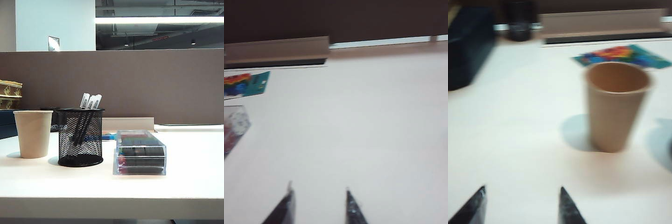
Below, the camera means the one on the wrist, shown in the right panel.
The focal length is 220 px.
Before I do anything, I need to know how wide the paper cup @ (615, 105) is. approximately 2.2 inches
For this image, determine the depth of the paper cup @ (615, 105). approximately 9.0 inches
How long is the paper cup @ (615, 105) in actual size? approximately 4.1 inches
